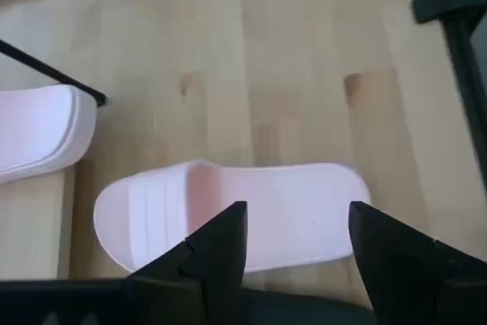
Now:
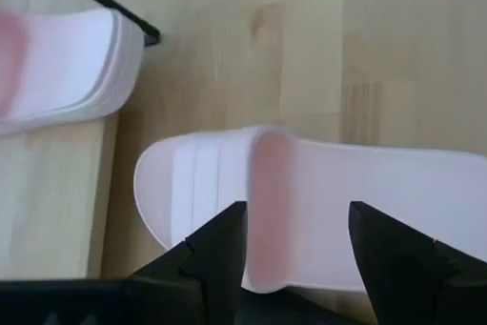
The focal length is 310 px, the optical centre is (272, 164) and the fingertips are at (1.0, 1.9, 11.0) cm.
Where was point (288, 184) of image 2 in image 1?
[217, 200]
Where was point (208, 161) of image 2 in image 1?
[156, 191]
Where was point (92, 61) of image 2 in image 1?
[55, 125]
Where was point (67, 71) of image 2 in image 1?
[30, 134]
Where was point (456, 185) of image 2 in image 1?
[323, 185]
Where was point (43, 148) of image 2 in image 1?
[5, 201]
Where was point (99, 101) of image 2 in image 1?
[63, 155]
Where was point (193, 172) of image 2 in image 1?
[145, 202]
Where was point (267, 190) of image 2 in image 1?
[202, 206]
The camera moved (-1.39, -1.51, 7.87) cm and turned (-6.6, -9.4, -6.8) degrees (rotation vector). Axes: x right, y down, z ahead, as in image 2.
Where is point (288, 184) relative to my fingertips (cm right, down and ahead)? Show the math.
Same point in image 1: (217, 200)
Lens distortion: small
With the camera's turn undone = (217, 200) rotated by (6.6, 9.4, 6.8) degrees = (267, 160)
Shift in y = 160 - 184 = -24 px
Pixels from centre = 160 - 164 = -4 px
Depth = (focal length * move down - pixels from centre * move ahead) / shift = (310 * (-1.51) - (-4) * 7.87) / (-24) = (-468.1 - (-31.48)) / (-24) = -436.62 / (-24) = 18.2 cm
Right of the camera = (x - centre x) * depth / focal length = (288 - 272) * 18.2 / 310 = 0.9 cm
Down from the camera = (y - centre y) * depth / focal length = (184 - 164) * 18.2 / 310 = 1.2 cm
Offset = (right, down, depth) - fingertips = (0.9, 1.2, 18.2) - (1.0, 1.9, 11.0) = (-0.1, -0.7, 7.2) cm
Between the fingers? no
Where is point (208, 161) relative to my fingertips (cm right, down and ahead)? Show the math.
Same point in image 1: (156, 191)
Lens distortion: small
With the camera's turn undone = (156, 191) rotated by (6.6, 9.4, 6.8) degrees = (211, 144)
Shift in y = 144 - 161 = -17 px
Pixels from centre = 144 - 164 = -20 px
Depth = (focal length * move down - pixels from centre * move ahead) / shift = (310 * (-1.51) - (-20) * 7.87) / (-17) = (-468.1 - (-157.4)) / (-17) = -310.7 / (-17) = 18.3 cm
Right of the camera = (x - centre x) * depth / focal length = (208 - 272) * 18.3 / 310 = -3.8 cm
Down from the camera = (y - centre y) * depth / focal length = (161 - 164) * 18.3 / 310 = -0.2 cm
Offset = (right, down, depth) - fingertips = (-3.8, -0.2, 18.3) - (1.0, 1.9, 11.0) = (-4.8, -2.1, 7.3) cm
Between the fingers? no
